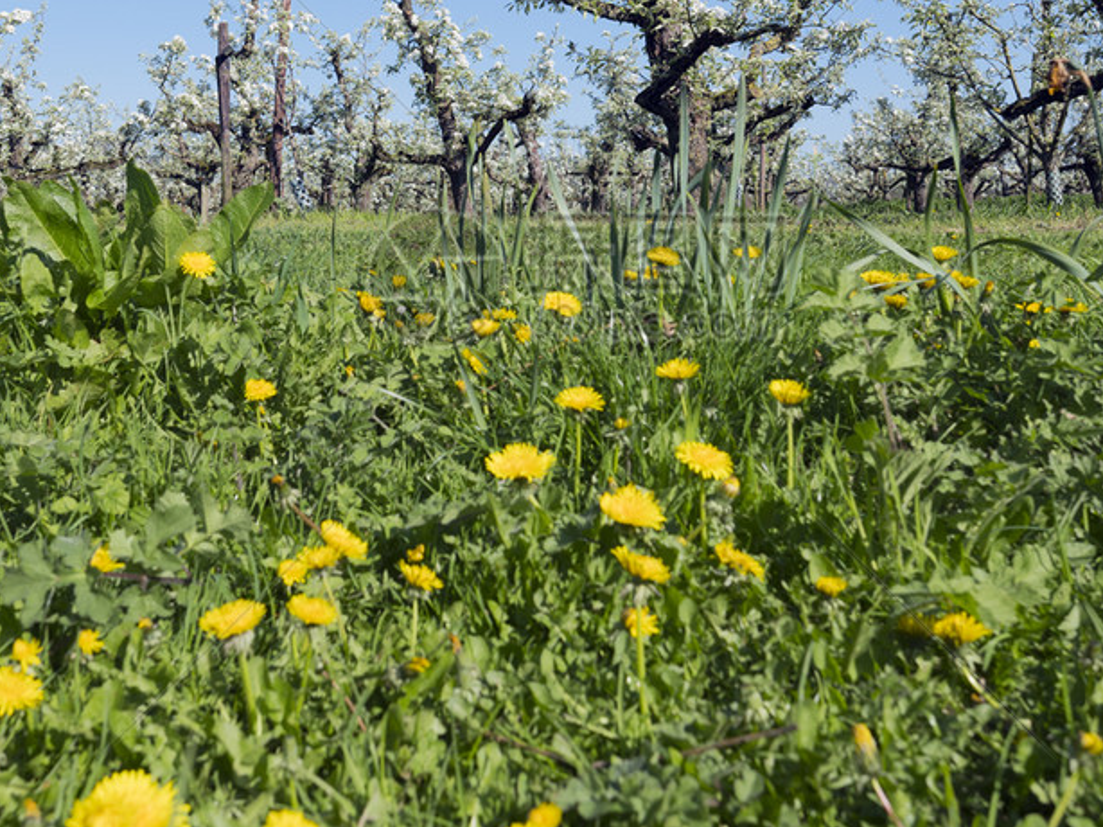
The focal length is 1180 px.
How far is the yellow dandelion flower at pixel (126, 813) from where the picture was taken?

About 16.3 in

